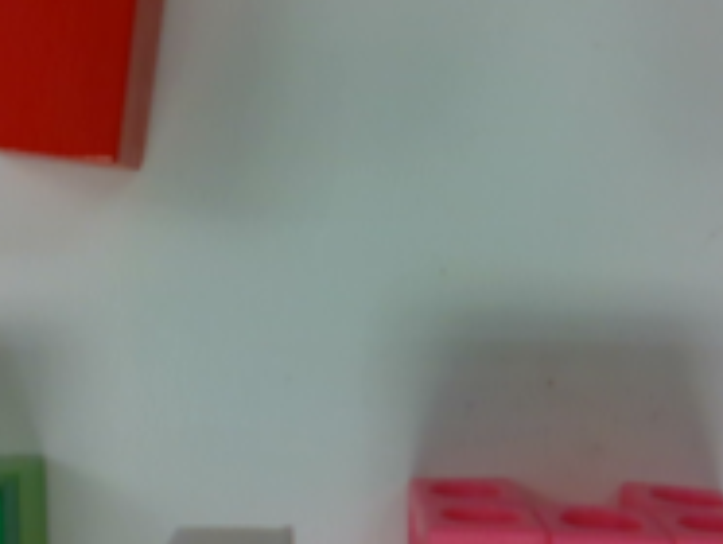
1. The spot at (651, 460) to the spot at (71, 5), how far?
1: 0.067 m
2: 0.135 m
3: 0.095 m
2
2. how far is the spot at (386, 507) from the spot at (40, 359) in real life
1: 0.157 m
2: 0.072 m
2
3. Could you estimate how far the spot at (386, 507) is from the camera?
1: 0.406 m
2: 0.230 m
2
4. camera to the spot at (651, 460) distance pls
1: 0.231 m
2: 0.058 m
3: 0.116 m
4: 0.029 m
1
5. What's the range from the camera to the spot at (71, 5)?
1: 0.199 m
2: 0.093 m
1
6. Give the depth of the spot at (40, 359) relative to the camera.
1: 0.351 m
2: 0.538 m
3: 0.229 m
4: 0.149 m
3
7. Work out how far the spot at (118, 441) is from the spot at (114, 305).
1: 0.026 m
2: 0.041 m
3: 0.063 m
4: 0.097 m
1
